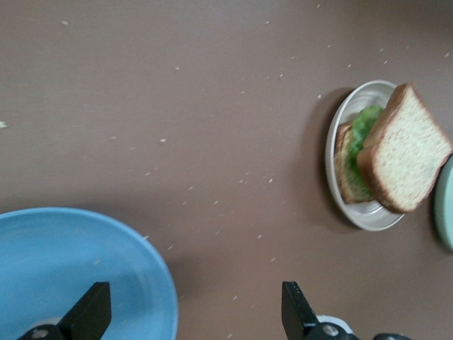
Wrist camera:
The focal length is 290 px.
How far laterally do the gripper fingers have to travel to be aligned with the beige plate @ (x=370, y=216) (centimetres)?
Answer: Right: 22.3 centimetres
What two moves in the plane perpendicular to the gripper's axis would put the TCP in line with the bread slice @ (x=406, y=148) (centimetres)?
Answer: Right: 23.9 centimetres / up: 8.1 centimetres
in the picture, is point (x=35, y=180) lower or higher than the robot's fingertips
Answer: Higher
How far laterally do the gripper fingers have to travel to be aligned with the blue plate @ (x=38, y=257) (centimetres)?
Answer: Left: 12.5 centimetres
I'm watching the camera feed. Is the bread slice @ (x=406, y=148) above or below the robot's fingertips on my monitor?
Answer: Above
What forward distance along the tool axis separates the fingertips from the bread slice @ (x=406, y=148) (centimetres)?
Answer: 18.9 centimetres
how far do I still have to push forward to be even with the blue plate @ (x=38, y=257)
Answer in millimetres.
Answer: 55 millimetres
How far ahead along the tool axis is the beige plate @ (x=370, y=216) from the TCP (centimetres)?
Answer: 23.3 centimetres
